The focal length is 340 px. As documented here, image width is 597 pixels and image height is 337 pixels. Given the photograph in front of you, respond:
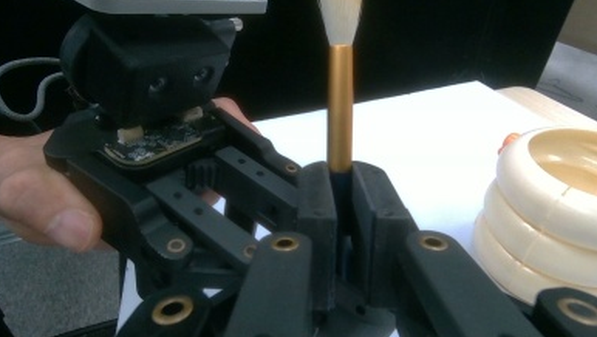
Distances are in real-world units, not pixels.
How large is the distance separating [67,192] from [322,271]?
9.3 centimetres

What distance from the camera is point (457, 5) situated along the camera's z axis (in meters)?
1.012

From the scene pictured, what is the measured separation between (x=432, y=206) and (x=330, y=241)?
10.69 inches

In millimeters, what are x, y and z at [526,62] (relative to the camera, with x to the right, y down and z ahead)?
(818, -380, 1172)

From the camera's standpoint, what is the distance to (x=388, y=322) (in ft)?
0.298

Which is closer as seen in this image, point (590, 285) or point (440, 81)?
point (590, 285)

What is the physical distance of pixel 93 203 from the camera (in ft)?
0.376

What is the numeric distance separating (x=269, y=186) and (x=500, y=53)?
4.314 feet

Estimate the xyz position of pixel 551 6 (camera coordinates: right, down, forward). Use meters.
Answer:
(0.813, -0.520, 1.048)

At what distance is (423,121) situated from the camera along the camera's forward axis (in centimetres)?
43.1

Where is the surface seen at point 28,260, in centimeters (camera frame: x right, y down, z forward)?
(-90.6, 31.0, 114.8)

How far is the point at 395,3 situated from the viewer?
3.088ft

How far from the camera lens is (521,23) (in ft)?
3.580

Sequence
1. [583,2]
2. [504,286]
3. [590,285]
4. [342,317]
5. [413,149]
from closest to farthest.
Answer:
[342,317]
[590,285]
[504,286]
[413,149]
[583,2]

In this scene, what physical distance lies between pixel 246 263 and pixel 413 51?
1.095 meters

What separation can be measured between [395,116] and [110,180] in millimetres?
390

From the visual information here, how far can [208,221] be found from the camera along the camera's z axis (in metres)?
0.109

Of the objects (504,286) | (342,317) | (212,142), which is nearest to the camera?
(342,317)

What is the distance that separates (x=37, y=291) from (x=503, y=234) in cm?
130.3

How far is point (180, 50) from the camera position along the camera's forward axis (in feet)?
0.395

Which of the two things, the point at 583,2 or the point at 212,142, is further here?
the point at 583,2

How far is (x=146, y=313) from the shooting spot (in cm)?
5.4

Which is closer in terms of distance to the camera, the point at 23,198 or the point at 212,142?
the point at 23,198
